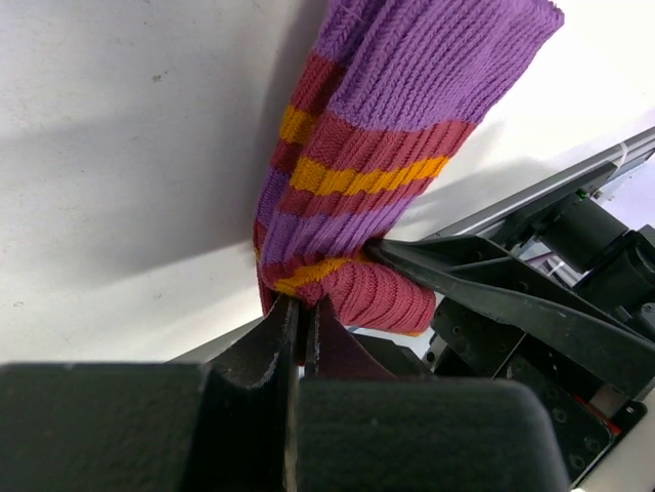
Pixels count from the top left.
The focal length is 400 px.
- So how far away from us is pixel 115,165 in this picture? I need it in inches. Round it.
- It's about 4 inches away.
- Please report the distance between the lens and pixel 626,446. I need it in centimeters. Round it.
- Roughly 17 centimeters from the viewpoint.
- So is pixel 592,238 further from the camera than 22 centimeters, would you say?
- yes
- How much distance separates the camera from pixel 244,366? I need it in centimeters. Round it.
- Maybe 8 centimeters.
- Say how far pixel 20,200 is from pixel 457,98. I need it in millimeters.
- Estimated: 120 millimeters.
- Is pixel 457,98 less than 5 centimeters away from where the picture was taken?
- no
